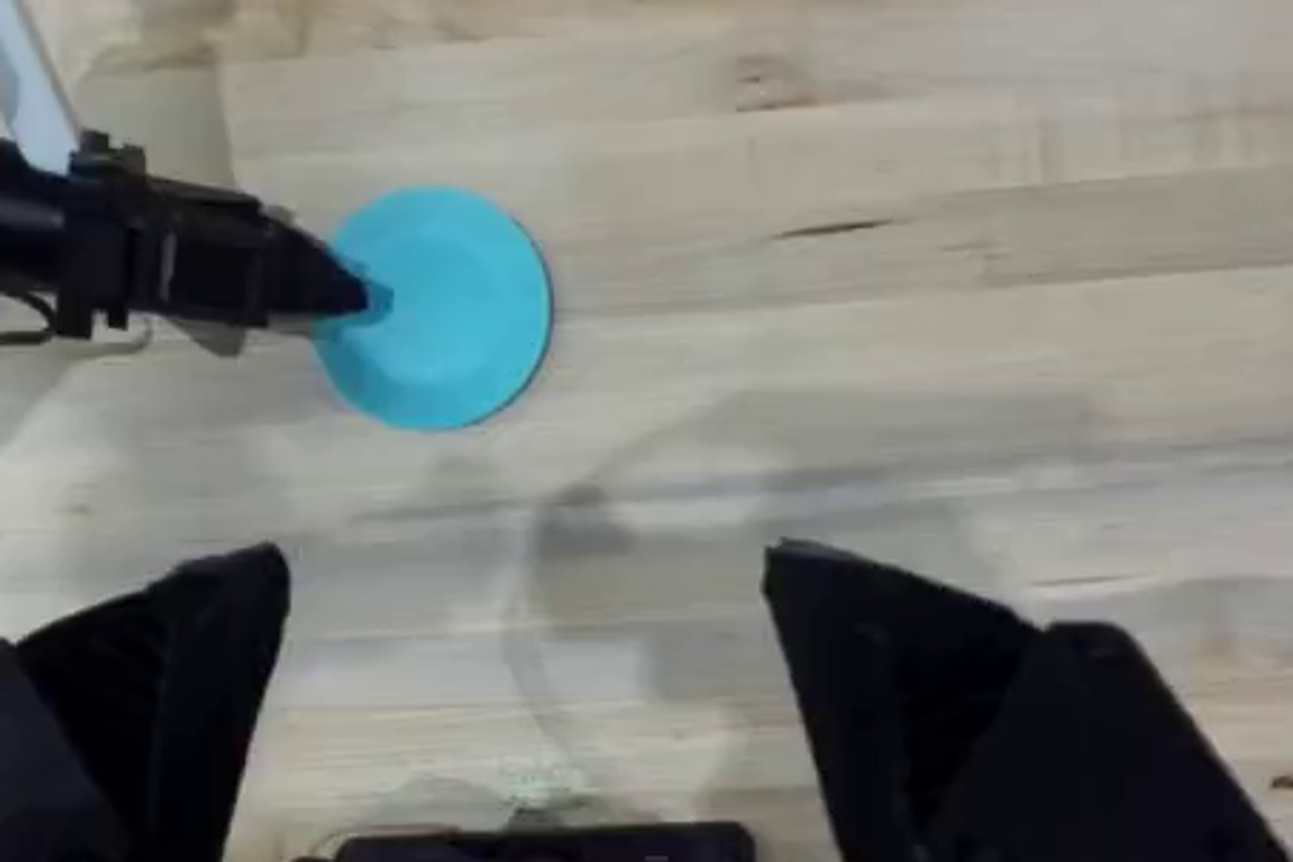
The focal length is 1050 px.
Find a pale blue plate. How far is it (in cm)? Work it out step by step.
Pixel: (429, 358)
Edges: (413, 427), (460, 192)
Size in pixels = √((460 − 413)² + (427 − 192)²) = 240 px
True size ≈ 11.3 cm
Distance = focal length × true size / size in pixels = 1050 × 11.3 / 240 = 49.4 cm
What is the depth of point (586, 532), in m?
0.50
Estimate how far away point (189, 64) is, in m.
0.51
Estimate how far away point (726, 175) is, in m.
0.49
